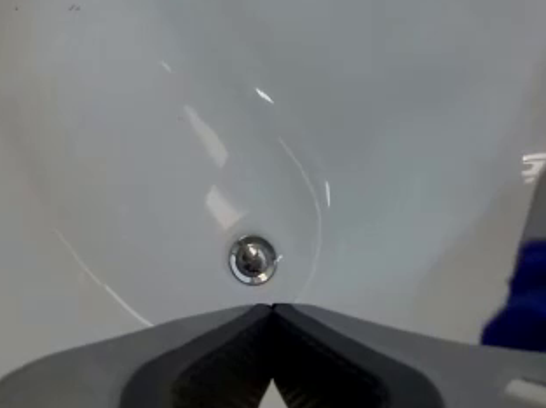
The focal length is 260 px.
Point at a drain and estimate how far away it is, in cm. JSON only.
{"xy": [253, 257], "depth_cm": 34.8}
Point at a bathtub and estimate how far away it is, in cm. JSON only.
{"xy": [63, 86], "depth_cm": 32.8}
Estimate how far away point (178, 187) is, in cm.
34.3
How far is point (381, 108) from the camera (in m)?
0.340
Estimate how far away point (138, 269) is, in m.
0.306
